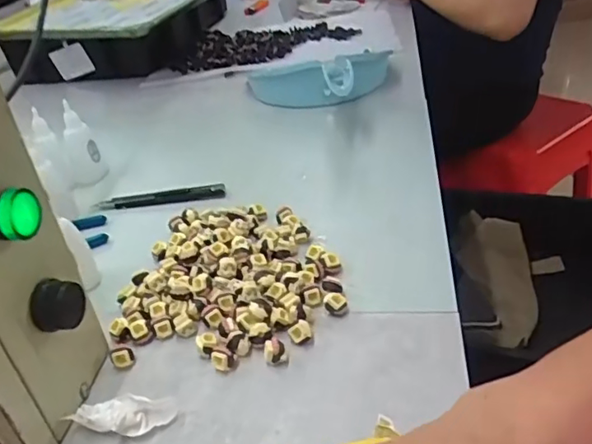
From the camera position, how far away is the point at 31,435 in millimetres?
319

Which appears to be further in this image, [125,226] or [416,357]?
[125,226]

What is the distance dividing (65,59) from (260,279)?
2.376 ft

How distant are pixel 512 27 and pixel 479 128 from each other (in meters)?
0.283

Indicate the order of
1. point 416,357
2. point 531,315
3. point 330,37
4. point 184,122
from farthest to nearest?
point 330,37 → point 184,122 → point 531,315 → point 416,357

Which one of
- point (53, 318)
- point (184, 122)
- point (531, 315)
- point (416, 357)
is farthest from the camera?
point (184, 122)

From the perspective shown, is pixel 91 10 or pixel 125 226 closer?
pixel 125 226

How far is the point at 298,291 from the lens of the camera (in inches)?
16.53

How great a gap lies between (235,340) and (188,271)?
9.5 centimetres

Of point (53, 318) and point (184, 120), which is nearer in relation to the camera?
point (53, 318)

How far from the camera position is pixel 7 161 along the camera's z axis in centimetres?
30.6

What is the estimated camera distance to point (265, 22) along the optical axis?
1148mm

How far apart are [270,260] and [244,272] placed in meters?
0.023

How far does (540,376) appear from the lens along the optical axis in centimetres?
28.2

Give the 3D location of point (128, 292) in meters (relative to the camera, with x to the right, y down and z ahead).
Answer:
(-0.134, 0.057, 0.447)

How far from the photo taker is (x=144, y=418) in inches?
13.63

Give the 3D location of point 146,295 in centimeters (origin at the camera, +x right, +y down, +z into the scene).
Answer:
(-11.7, 5.8, 43.9)

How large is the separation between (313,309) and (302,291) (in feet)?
0.051

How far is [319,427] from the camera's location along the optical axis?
333 mm

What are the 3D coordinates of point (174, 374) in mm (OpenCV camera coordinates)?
(-84, 105, 383)

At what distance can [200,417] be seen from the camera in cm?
35.0

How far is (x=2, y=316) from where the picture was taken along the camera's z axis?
0.977 ft

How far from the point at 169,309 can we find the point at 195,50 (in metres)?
0.637
